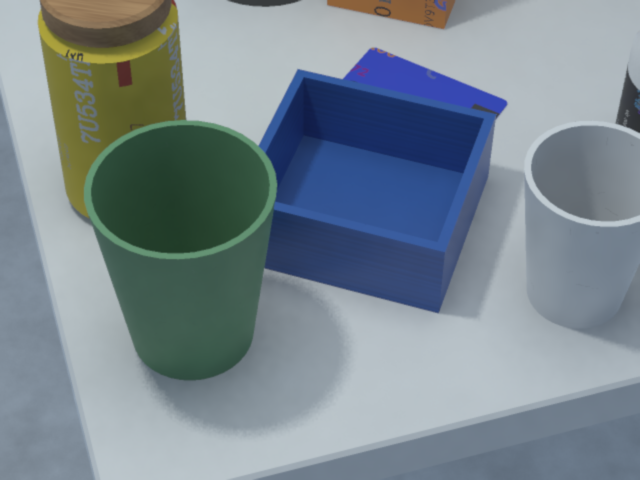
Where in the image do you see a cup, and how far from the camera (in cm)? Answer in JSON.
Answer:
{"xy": [178, 213], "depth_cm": 71.0}

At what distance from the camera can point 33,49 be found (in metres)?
0.86

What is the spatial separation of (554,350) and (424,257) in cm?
7.6

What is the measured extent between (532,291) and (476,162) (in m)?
0.07

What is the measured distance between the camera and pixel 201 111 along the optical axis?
82.7 cm

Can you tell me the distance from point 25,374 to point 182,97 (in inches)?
32.22

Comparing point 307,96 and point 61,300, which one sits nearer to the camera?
point 61,300

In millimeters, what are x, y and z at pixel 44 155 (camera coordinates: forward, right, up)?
(804, -144, 44)

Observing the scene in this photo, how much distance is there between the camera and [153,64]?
0.69 m

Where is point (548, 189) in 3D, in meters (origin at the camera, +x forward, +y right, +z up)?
(0.720, 0.107, 0.024)

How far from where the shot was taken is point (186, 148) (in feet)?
2.25

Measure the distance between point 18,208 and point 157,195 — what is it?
97.8cm

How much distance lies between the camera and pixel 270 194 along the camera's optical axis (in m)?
0.65

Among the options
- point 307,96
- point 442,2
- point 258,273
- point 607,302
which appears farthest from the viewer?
point 442,2

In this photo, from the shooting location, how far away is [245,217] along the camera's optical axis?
2.284 ft

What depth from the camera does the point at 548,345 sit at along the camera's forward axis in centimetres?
72.2

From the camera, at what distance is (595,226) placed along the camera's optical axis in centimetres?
66.2

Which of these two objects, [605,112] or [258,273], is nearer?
[258,273]
